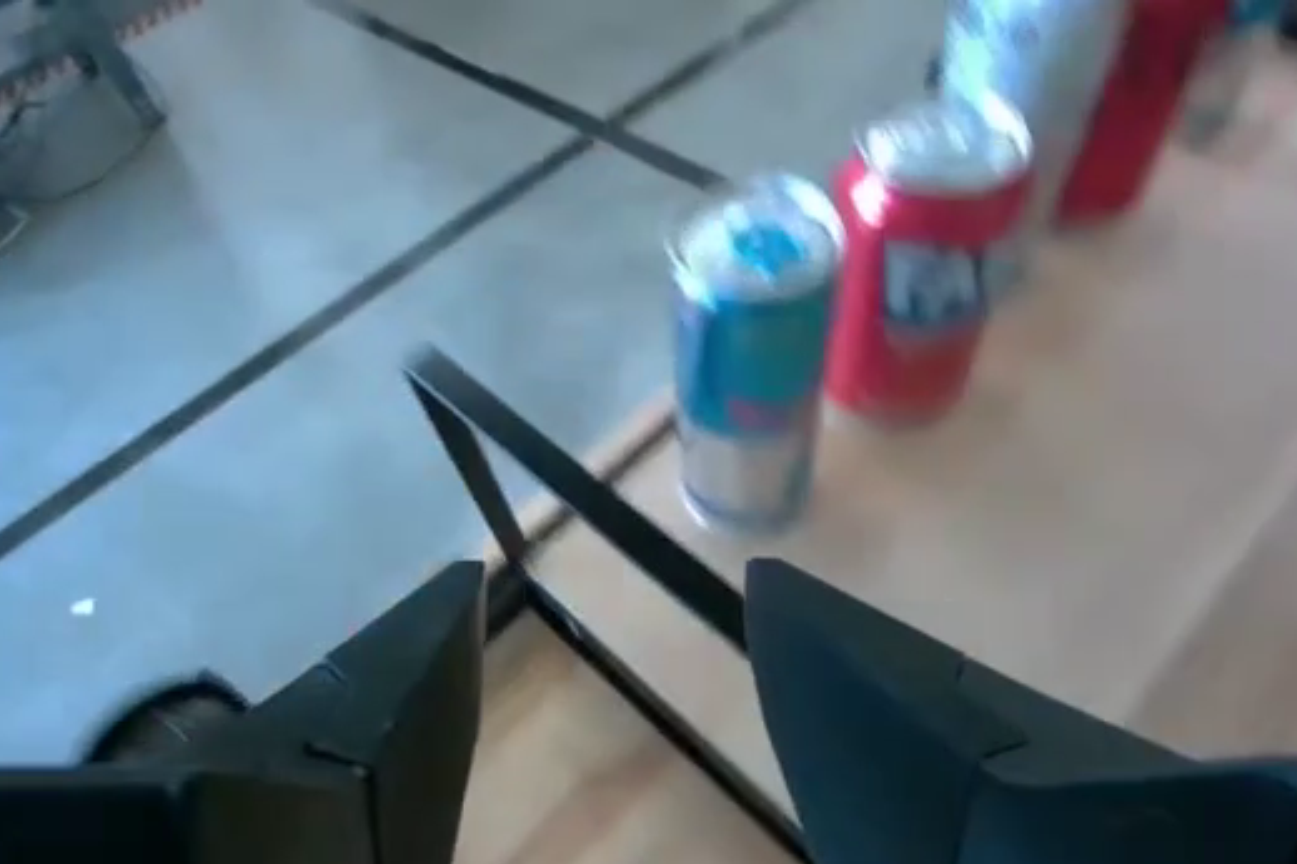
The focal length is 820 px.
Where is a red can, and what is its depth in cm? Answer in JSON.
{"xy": [935, 176], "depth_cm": 26.0}
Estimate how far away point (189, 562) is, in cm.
149.6
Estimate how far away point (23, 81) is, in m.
2.65
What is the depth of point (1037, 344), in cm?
36.1
